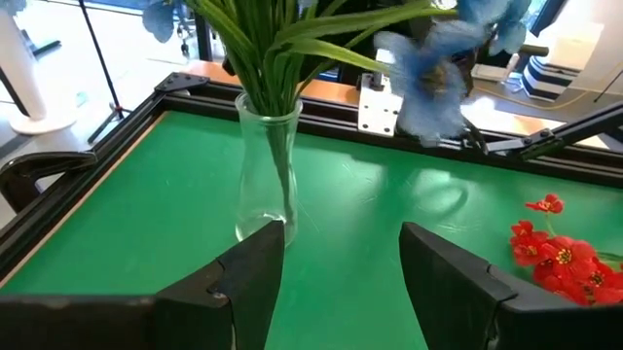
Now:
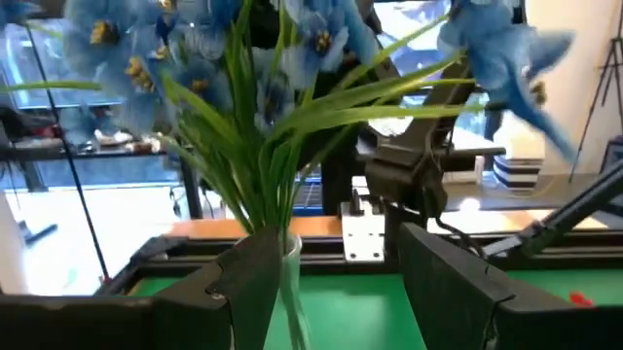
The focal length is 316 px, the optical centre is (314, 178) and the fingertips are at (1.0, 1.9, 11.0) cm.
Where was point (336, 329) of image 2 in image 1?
[338, 186]
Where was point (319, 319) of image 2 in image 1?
[325, 174]
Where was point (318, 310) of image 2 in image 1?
[325, 166]
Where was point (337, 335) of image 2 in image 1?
[338, 189]
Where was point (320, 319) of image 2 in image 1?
[326, 174]
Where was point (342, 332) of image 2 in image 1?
[343, 188]
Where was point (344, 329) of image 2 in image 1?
[345, 185]
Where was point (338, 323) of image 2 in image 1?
[340, 182]
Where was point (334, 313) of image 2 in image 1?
[338, 172]
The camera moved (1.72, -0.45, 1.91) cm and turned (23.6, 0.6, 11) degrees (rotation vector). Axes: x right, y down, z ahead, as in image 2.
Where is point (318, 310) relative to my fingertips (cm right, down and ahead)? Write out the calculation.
Same point in image 1: (325, 166)
Lens distortion: small
Without the rotation = (325, 166) rotated by (-23.6, -0.6, -11) degrees = (333, 299)
Parallax in x = 333 - 318 = 15 px
Pixels from centre = 333 - 314 = 19 px
Depth = (focal length * move right - pixels from centre * move ahead) / parallax = (316 * 1.72 - 19 * 1.91) / 15 = (543.52 - 36.29) / 15 = 507.23 / 15 = 33.8 cm
Right of the camera ≈ 0.5 cm
Down from the camera ≈ 14.3 cm
Offset = (right, down, depth) - fingertips = (0.5, 14.3, 33.8) - (1.0, 1.9, 11.0) = (-0.5, 12.4, 22.8) cm
Between the fingers? no
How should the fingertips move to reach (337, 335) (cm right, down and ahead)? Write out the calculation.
Same point in image 1: (338, 189)
Lens distortion: small
Without the rotation = (338, 189) rotated by (-23.6, -0.6, -11) degrees = (352, 323)
Parallax in x = 352 - 337 = 15 px
Pixels from centre = 352 - 314 = 38 px
Depth = (focal length * move right - pixels from centre * move ahead) / parallax = (316 * 1.72 - 38 * 1.91) / 15 = (543.52 - 72.58) / 15 = 470.94 / 15 = 31.4 cm
Right of the camera ≈ 2.3 cm
Down from the camera ≈ 15.8 cm
Offset = (right, down, depth) - fingertips = (2.3, 15.8, 31.4) - (1.0, 1.9, 11.0) = (1.3, 13.9, 20.4) cm
Between the fingers? no
